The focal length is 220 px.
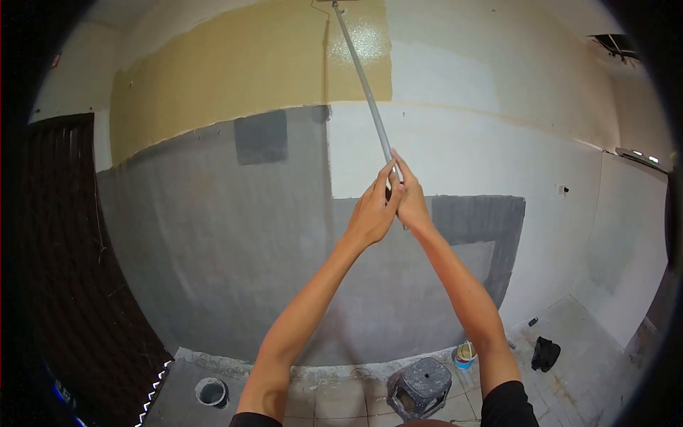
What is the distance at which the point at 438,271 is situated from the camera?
365 mm

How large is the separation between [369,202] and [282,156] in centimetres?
77.1

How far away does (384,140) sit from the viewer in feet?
1.474

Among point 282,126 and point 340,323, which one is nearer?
point 282,126

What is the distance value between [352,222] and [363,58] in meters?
0.921

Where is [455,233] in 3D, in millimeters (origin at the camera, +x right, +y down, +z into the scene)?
(654, 81, 1204)

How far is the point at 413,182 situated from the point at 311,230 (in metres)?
0.836

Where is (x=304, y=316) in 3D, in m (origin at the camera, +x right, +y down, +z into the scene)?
(-0.070, 0.156, 0.327)

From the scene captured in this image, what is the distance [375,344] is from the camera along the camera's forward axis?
58.57 inches

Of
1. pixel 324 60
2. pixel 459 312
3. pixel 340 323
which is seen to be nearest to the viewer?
pixel 459 312

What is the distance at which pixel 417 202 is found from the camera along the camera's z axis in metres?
0.385

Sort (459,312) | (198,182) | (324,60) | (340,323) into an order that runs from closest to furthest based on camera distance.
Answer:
(459,312) → (324,60) → (198,182) → (340,323)

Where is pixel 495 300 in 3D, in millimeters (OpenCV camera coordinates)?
(1201, 650, 1383)

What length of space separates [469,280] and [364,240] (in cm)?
20.4

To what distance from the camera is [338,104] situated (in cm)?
95.4

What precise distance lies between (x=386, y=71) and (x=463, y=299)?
1046 mm

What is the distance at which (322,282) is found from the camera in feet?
1.173

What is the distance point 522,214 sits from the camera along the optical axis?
118.6 cm

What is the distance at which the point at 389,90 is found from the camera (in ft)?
3.015

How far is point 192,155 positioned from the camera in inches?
38.94

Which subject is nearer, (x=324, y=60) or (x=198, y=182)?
(x=324, y=60)

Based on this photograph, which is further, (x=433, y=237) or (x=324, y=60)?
(x=324, y=60)

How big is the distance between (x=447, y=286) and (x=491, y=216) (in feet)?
3.699
